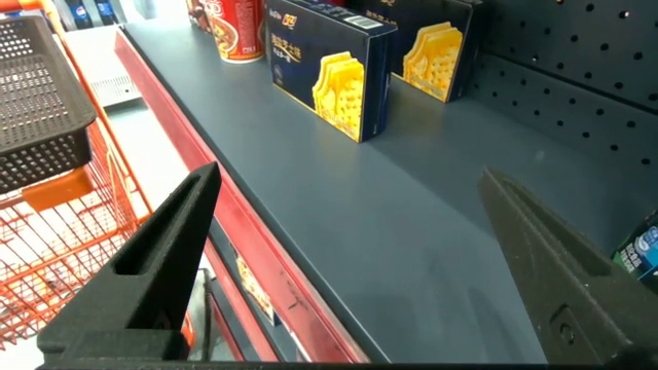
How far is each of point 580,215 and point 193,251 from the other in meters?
0.291

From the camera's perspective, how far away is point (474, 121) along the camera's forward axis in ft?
1.173

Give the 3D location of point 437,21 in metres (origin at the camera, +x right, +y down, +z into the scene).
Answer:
(0.119, -0.175, 0.365)

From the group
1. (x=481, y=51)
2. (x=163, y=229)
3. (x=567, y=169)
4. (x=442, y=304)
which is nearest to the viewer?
(x=163, y=229)

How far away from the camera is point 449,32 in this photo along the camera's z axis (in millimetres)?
360

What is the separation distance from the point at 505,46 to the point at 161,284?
1.297 feet

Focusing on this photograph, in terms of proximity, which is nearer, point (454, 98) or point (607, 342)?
point (607, 342)

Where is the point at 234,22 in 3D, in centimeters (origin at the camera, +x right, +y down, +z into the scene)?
(-12.3, -21.3, 44.7)

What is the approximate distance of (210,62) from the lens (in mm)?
475

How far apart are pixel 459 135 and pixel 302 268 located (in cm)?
21.2

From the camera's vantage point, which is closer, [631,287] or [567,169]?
[631,287]

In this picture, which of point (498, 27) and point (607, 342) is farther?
point (498, 27)

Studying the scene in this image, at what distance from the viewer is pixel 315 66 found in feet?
1.126

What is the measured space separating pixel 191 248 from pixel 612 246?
291 mm

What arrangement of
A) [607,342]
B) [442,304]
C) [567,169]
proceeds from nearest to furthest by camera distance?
[607,342]
[442,304]
[567,169]

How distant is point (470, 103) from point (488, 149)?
0.273 ft

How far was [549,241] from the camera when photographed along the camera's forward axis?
0.280ft

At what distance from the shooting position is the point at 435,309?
0.212 m

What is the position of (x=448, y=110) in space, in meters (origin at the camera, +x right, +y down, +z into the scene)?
(0.134, -0.080, 0.374)

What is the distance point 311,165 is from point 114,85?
1577 mm

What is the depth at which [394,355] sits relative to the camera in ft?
0.639

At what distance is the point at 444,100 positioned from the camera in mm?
394

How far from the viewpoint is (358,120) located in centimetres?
32.4
